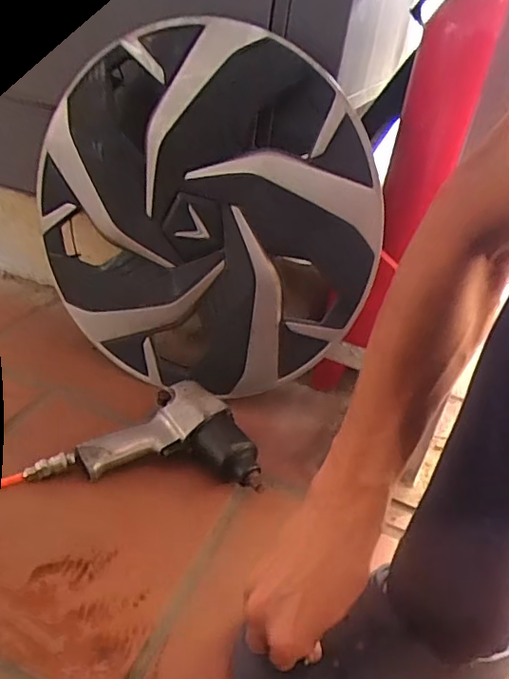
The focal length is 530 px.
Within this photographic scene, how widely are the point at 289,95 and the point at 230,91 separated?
0.229ft

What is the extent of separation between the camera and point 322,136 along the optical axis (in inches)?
24.81

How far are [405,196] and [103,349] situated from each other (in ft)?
1.64

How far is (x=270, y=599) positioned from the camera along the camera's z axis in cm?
38.4

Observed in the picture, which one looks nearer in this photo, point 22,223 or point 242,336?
point 242,336

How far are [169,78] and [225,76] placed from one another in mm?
86

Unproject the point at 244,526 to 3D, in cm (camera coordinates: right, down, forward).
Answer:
(-1.1, 20.7, 58.9)

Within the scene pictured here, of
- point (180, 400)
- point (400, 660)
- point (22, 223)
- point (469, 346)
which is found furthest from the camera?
point (22, 223)

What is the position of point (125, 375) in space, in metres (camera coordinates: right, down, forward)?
(-0.196, 0.054, 0.809)

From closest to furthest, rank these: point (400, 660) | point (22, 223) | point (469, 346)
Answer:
point (469, 346), point (400, 660), point (22, 223)

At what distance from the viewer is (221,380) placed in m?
0.80

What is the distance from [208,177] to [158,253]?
0.413 ft

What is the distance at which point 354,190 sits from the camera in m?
0.63

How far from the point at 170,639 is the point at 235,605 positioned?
69mm

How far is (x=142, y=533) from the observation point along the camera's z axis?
0.58 meters

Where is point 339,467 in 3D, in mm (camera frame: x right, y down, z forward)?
(64, 96, 400)

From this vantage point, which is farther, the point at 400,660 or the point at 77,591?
the point at 77,591

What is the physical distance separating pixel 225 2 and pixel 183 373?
1.736 ft

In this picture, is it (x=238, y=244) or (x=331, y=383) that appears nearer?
(x=238, y=244)

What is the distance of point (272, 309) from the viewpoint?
0.72 meters

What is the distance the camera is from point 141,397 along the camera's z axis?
796 mm

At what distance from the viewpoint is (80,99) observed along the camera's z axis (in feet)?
2.28

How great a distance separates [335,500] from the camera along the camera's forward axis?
0.40 m
